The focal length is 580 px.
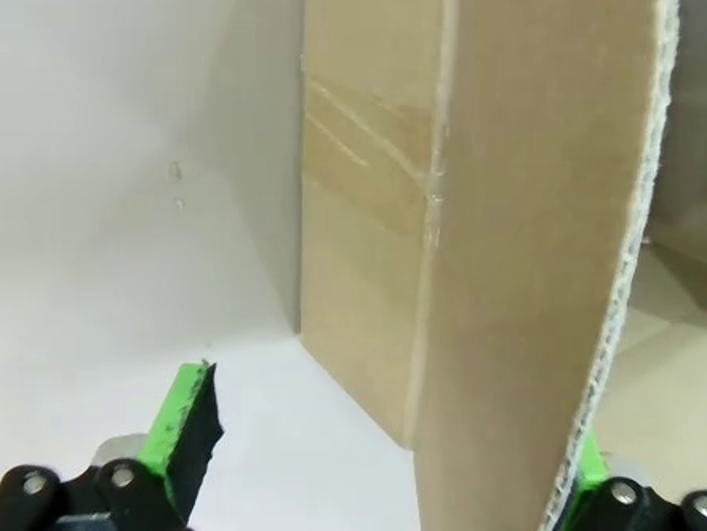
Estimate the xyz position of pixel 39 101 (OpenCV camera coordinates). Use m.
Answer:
(-0.125, -0.065, 0.201)

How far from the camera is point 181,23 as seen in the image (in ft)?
0.723

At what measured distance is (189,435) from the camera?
0.117 meters

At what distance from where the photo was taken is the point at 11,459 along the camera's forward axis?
0.246 m

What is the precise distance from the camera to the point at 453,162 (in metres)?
0.148

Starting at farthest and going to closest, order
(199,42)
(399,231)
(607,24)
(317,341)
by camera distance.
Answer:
(317,341), (199,42), (399,231), (607,24)

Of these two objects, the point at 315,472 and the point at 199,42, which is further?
the point at 315,472

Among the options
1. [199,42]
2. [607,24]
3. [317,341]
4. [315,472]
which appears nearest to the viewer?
[607,24]

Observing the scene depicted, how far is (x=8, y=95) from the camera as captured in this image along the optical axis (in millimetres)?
193

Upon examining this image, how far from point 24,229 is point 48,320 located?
0.044 meters

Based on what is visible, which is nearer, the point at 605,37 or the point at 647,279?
the point at 605,37

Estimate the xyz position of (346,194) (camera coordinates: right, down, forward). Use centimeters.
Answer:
(-0.3, -2.8, 22.7)

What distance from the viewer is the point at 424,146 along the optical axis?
16.4cm

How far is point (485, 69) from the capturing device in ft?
0.404

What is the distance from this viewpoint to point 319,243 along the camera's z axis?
0.266 m

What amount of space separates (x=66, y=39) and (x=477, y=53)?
164 mm

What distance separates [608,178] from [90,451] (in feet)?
0.911

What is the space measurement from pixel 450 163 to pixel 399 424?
0.363 ft

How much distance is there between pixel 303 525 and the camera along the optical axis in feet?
1.242

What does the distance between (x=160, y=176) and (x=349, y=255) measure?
0.089 metres

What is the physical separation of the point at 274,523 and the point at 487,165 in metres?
0.318

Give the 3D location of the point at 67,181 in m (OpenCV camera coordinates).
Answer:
(-0.119, -0.034, 0.220)
